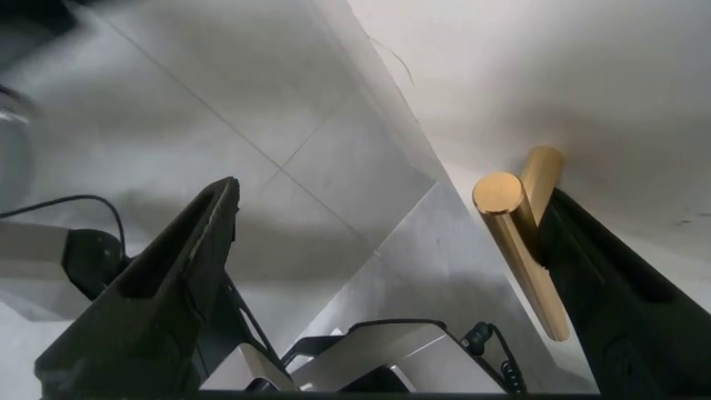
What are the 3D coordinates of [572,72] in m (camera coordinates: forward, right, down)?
(0.245, 0.147, -0.086)

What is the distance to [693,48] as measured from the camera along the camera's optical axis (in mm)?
179

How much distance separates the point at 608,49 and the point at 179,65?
69.0 centimetres

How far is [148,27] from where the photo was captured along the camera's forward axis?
0.633 metres

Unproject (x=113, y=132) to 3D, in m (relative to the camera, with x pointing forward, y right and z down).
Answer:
(0.687, -0.459, -0.127)

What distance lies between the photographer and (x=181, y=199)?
0.786m

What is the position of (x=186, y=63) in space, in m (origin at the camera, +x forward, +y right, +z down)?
(0.684, -0.320, -0.256)

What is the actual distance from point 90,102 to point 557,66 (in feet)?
2.416

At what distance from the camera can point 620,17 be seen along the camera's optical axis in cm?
19.0

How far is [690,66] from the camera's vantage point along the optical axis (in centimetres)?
18.6

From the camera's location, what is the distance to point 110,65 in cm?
63.7

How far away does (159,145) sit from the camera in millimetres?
730

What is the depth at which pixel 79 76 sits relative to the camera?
62.5cm

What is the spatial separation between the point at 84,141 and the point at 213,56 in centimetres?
28.6

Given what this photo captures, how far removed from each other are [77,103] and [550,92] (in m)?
0.742

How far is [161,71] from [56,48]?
15.5 cm

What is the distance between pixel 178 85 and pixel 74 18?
6.93 inches

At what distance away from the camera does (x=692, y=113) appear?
0.205 metres
